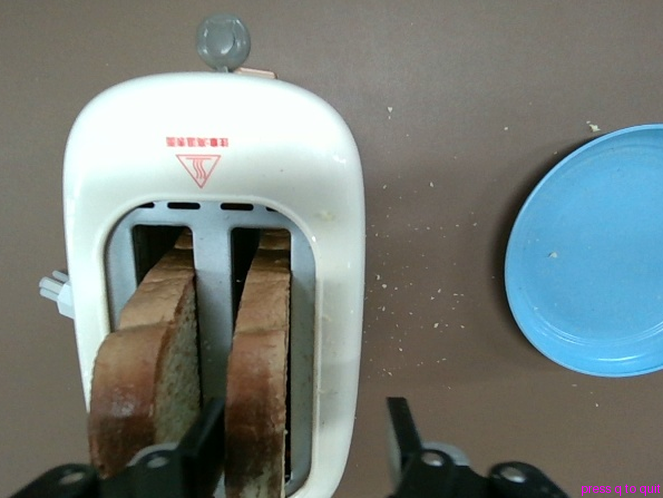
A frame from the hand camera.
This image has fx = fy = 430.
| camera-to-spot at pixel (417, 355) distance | 14.5 inches |
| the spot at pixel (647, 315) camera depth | 13.9 inches |
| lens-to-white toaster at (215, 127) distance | 6.6 inches |
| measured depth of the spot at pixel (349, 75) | 12.4 inches |
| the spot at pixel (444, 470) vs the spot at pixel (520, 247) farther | the spot at pixel (520, 247) |
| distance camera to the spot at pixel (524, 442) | 15.4 inches |
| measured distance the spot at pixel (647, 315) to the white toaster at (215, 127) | 14.7 inches |
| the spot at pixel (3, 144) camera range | 12.7 inches |
